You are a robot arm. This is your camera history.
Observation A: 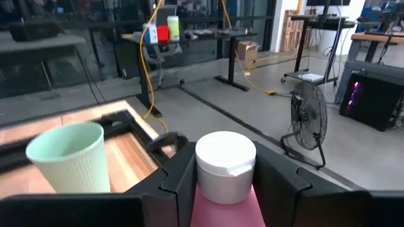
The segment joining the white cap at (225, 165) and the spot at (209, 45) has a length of 4.27 metres.
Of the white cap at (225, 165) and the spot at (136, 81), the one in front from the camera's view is the white cap at (225, 165).
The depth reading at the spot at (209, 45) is 4.12 metres.
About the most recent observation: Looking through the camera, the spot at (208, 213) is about 0.09 metres away.
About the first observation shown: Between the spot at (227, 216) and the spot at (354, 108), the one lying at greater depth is the spot at (354, 108).
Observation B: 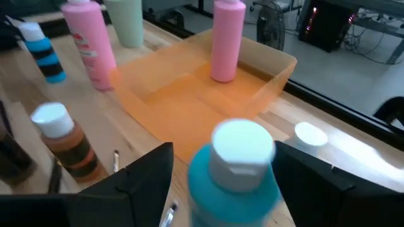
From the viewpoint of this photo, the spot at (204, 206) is 0.09 metres away.
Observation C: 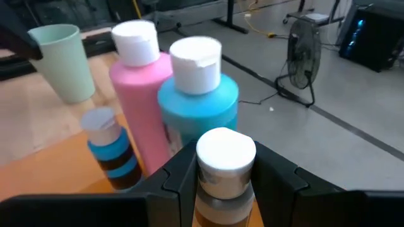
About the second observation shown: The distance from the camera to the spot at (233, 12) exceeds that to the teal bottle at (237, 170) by 0.23 metres.
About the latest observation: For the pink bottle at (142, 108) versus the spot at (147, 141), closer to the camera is the pink bottle at (142, 108).
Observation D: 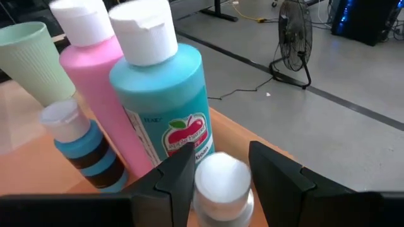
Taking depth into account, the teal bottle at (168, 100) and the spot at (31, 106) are 0.35 metres apart.
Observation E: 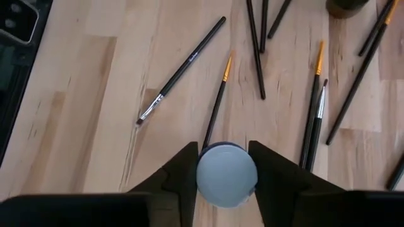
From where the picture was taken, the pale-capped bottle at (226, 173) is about 0.09 metres away.
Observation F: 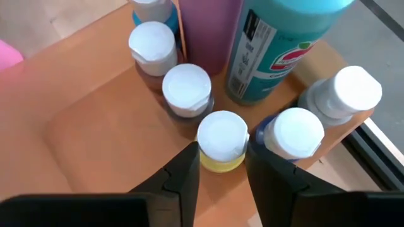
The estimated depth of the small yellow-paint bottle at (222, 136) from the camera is 0.10 metres.
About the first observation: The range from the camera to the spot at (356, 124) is 2.13 metres.
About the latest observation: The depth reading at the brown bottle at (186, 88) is 0.11 metres.
